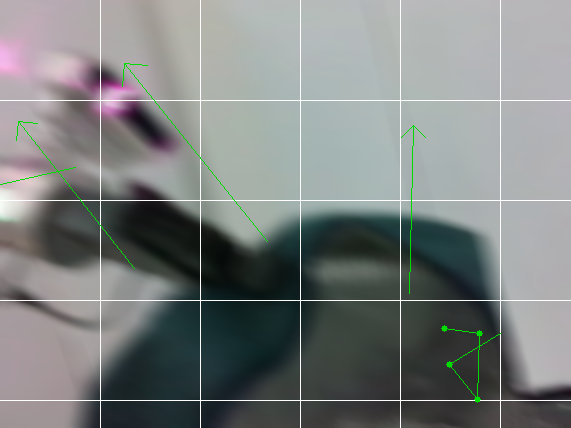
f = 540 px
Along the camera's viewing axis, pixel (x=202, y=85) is 105.5 centimetres out.
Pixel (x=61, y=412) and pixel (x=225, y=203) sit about 59.0 centimetres from each other.
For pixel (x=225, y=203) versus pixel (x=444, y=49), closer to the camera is pixel (x=444, y=49).
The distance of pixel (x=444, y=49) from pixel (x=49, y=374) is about 108.9 centimetres.
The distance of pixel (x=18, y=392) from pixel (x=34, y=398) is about 3.5 centimetres.
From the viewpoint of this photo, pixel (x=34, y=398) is 118.5 centimetres away.
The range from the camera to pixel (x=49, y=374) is 119.6 centimetres.
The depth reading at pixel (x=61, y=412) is 120.3 centimetres.
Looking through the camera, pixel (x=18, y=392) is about 117.4 centimetres away.
